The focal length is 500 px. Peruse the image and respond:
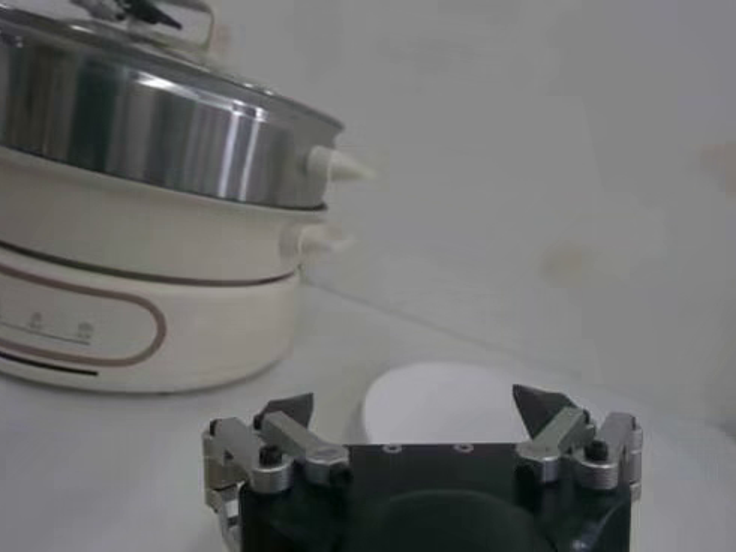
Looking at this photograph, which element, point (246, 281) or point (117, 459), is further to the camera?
point (246, 281)

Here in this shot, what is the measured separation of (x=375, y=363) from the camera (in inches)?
20.42

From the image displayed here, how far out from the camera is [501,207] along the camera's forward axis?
66.6 cm

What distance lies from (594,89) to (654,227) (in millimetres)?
193

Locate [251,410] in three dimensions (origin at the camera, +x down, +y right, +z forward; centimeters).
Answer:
(10.1, -8.8, 37.5)

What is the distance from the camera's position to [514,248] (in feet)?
2.192

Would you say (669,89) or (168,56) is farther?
(669,89)

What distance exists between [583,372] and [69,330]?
0.605 m

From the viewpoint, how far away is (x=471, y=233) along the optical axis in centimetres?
68.2

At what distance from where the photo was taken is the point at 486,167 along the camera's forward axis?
2.183ft

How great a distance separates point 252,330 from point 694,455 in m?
0.491

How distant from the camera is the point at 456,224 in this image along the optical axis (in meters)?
0.685

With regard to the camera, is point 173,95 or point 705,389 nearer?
point 173,95

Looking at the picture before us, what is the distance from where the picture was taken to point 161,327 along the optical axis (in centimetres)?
33.5

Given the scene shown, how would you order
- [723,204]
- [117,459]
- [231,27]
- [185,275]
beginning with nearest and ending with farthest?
[117,459]
[185,275]
[723,204]
[231,27]

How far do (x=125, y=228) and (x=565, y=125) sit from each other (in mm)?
544

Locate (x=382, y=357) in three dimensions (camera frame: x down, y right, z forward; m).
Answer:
(0.090, 0.017, 0.543)

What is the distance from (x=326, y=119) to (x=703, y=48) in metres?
0.502

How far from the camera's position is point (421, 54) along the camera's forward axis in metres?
0.678

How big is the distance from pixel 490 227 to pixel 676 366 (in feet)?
1.014

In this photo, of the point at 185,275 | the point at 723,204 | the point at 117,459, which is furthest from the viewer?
the point at 723,204

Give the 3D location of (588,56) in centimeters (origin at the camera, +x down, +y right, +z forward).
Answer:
(-27.9, 28.0, 61.4)

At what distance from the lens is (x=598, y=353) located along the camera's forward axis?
65.6 centimetres
